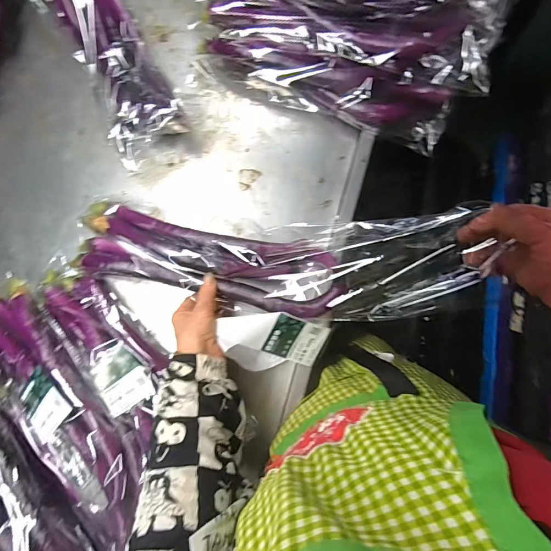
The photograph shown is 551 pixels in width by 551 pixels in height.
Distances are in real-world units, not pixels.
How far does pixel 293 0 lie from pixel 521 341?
65.5cm

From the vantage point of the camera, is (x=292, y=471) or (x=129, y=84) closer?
(x=292, y=471)

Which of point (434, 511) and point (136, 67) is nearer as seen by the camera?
point (434, 511)

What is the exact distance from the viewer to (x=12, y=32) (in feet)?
1.948

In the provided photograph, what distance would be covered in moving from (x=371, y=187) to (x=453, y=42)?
0.558 m

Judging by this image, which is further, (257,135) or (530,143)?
(530,143)

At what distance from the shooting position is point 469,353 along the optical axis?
2.730 feet

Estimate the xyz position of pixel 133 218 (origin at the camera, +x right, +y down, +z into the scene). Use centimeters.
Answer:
(-21.2, -8.5, 48.9)

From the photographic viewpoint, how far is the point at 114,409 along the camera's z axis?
436 mm

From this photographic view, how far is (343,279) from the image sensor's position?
0.444 metres

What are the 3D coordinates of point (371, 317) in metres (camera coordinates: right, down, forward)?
(0.122, 0.054, 0.442)

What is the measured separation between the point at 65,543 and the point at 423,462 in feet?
1.444

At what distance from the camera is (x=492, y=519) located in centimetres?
17.6

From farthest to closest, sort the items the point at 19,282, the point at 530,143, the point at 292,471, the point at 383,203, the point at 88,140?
the point at 383,203 > the point at 530,143 > the point at 88,140 > the point at 19,282 > the point at 292,471

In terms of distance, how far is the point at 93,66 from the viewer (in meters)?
0.507

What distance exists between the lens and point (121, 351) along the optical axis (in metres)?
0.462

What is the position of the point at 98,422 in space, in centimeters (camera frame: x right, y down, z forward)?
(-22.0, 18.2, 40.5)

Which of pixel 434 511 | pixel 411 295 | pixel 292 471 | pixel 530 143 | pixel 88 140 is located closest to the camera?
pixel 434 511

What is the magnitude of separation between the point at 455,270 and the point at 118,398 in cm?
45.3

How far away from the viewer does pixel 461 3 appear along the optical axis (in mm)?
414

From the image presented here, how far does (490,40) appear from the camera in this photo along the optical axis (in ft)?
1.429

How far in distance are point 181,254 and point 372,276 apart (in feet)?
0.847

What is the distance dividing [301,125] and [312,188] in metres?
0.106
